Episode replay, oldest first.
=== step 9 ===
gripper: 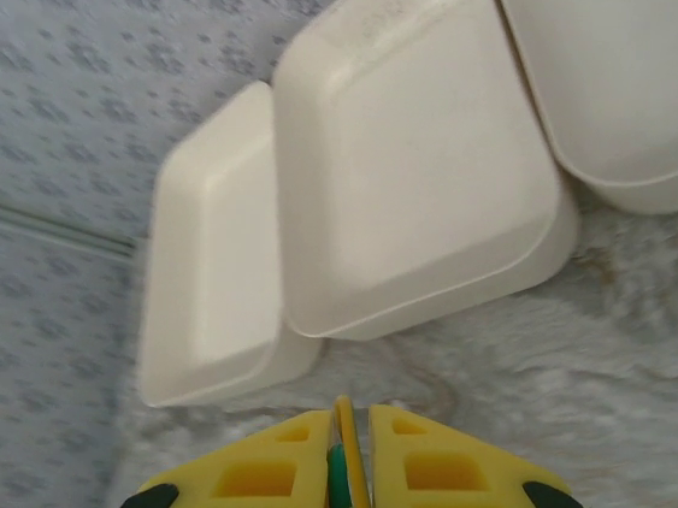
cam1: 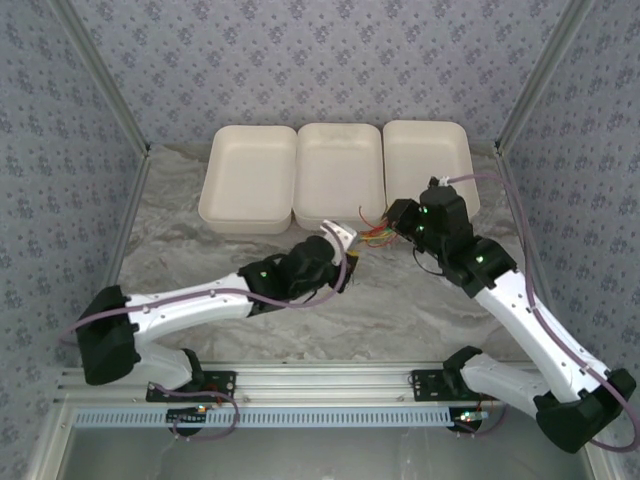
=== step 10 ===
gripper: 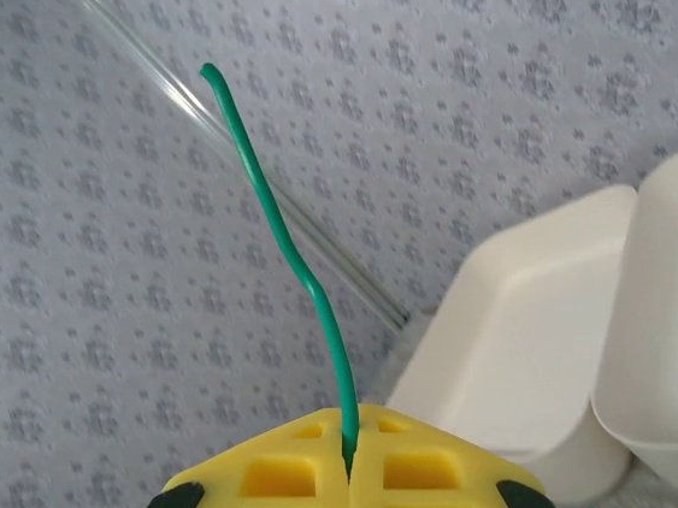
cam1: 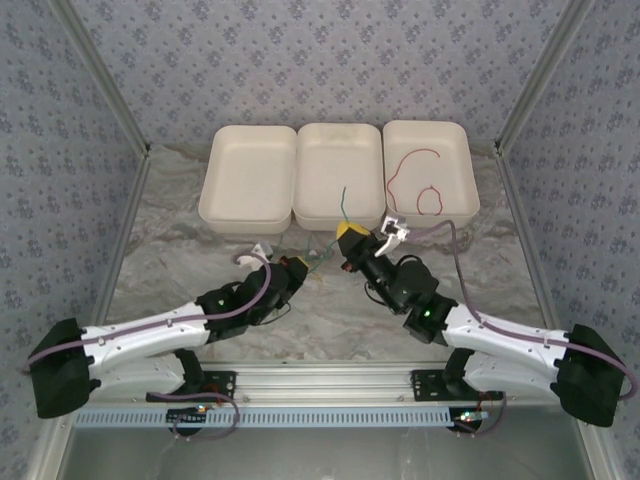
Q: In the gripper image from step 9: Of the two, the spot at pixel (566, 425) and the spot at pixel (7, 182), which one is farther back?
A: the spot at pixel (7, 182)
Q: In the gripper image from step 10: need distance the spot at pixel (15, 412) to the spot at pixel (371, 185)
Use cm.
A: around 58.6 cm
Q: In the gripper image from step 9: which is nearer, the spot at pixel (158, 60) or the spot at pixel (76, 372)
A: the spot at pixel (158, 60)
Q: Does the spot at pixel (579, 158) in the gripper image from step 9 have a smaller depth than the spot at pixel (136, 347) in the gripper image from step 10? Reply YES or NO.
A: YES
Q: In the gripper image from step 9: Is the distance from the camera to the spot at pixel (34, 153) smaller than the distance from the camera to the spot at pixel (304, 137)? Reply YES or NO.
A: NO
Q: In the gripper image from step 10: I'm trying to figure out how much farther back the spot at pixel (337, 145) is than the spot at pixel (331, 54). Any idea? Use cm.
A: around 10.2 cm
